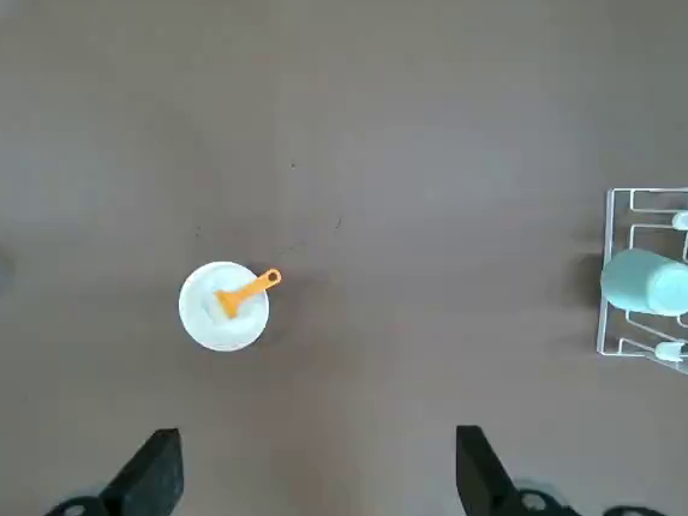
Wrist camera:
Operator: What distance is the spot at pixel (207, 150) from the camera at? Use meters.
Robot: The spot at pixel (207, 150) sits about 0.641 meters away.
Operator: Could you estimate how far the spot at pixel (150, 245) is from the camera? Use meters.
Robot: Close to 0.654 meters.
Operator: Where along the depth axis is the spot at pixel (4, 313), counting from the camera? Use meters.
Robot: Its depth is about 0.668 meters.
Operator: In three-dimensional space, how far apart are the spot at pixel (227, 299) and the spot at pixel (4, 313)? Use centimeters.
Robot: Estimated: 33.1 centimeters.
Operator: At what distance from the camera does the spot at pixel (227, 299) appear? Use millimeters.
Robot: Somewhere near 641 millimeters.
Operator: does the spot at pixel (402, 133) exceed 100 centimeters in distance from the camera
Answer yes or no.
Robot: No.
